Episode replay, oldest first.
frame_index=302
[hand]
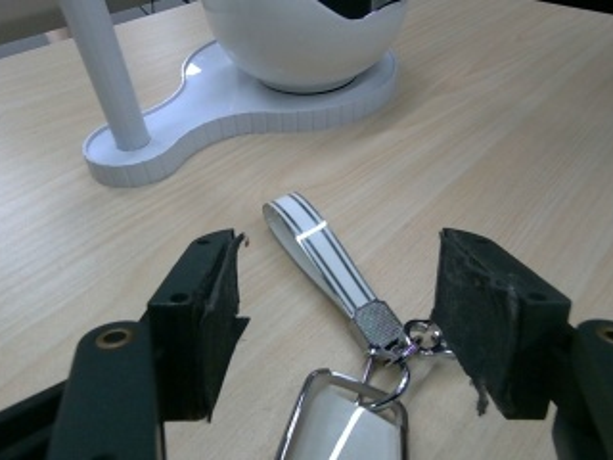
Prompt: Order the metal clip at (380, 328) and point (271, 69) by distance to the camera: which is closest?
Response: metal clip at (380, 328)

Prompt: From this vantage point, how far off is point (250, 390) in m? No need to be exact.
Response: 0.15

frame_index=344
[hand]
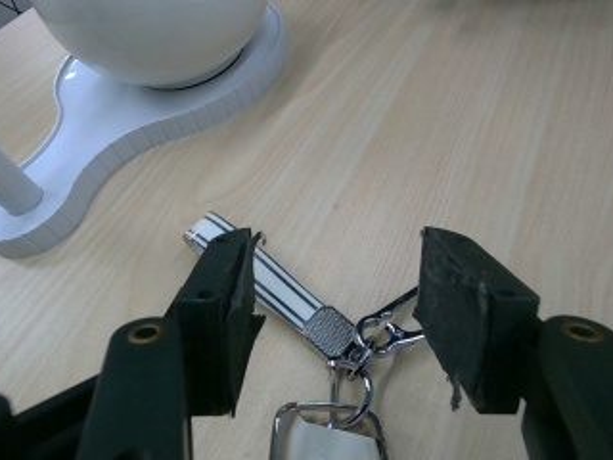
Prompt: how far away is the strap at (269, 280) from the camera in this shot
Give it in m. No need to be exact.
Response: 0.17

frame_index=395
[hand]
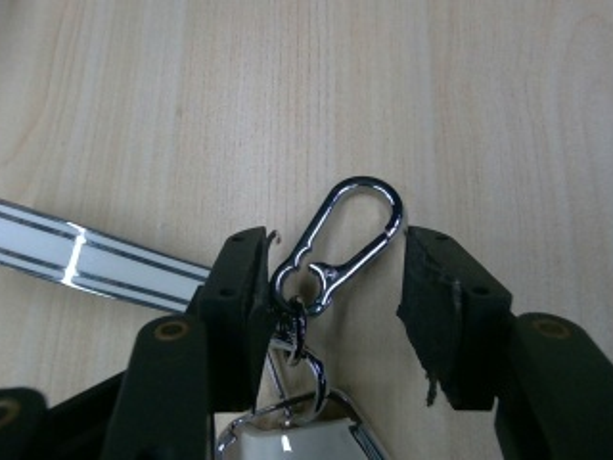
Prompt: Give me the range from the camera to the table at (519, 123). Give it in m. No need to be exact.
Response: 0.12

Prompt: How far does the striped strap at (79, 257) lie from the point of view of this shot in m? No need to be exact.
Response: 0.11

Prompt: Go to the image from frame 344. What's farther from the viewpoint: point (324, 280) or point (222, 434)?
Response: point (324, 280)

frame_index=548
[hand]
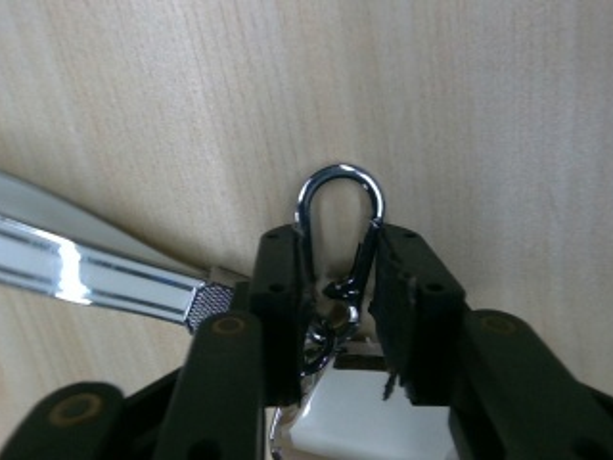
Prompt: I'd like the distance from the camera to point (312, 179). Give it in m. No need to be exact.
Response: 0.10

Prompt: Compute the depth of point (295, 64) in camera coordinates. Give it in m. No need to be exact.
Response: 0.10

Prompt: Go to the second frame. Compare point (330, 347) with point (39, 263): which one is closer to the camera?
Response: point (330, 347)

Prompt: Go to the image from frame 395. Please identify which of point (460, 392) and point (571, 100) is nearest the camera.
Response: point (460, 392)

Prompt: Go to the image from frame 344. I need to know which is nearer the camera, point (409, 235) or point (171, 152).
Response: point (409, 235)

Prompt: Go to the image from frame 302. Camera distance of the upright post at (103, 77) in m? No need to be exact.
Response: 0.22

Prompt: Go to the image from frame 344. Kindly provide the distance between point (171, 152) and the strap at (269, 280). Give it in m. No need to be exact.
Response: 0.13

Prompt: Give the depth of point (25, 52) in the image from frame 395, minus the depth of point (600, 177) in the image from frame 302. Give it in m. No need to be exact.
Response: -0.09

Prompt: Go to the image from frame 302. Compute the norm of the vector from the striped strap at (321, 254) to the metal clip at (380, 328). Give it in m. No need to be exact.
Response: 0.04

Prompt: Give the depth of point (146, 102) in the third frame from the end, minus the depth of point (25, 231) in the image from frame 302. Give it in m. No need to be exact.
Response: 0.04

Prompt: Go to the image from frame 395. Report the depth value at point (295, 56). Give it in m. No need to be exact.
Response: 0.13

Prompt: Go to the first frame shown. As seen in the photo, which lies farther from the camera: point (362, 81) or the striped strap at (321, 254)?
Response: point (362, 81)

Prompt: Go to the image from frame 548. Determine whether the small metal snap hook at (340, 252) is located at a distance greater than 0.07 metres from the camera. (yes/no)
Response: Yes

